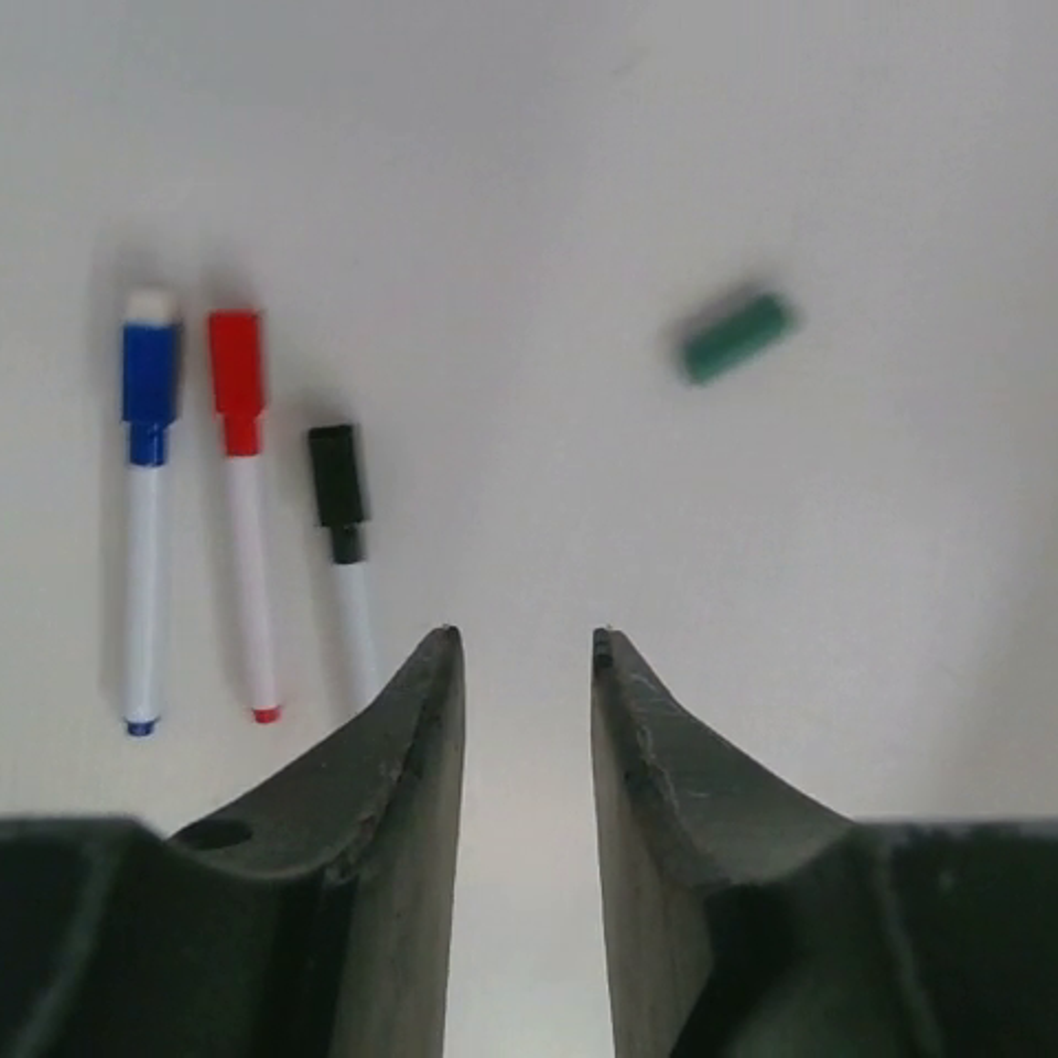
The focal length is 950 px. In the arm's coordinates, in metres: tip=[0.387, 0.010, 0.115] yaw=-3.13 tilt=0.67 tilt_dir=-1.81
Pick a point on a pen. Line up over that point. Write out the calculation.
Pen: at (232, 325)
Going straight down, the gripper lands at: (458, 508)
Gap right in the image ≈ -0.051 m
Gap up in the image ≈ 0.048 m
Image right, in the arm's axes = (cos(yaw), sin(yaw)) = (cos(-3.13), sin(-3.13)) = (-1.000, -0.012)
Image up, in the arm's axes = (-sin(yaw), cos(yaw)) = (0.012, -1.000)
Move = gap right * image right + gap up * image up = -0.051 * (-1.000, -0.012) + 0.048 * (0.012, -1.000) = (0.052, -0.047) m
Target = tip + move = (0.387, 0.010) + (0.052, -0.047) = (0.439, -0.037) m
Distance to move = sqrt(0.052^2 + (-0.047)^2) = 0.070 m
Already lined up (within 0.02 m)? 0.070 >= 0.02, so no
